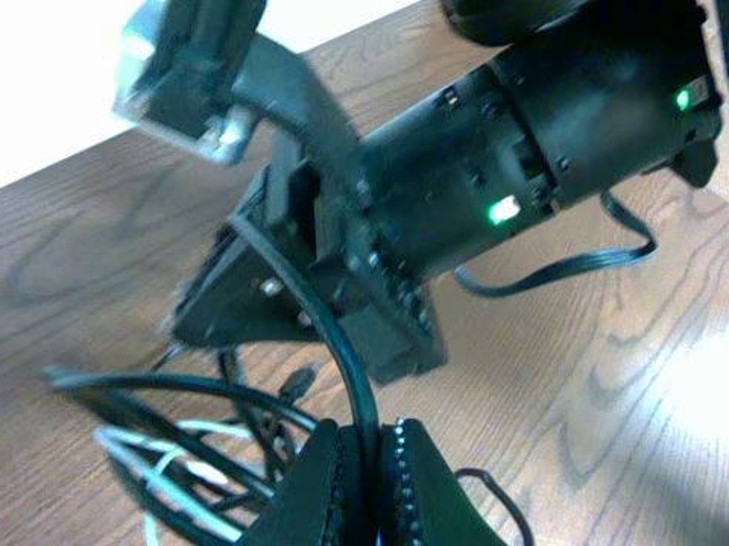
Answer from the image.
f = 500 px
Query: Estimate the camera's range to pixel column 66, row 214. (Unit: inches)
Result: around 18.0 in
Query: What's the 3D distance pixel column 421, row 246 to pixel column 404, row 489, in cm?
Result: around 9.3 cm
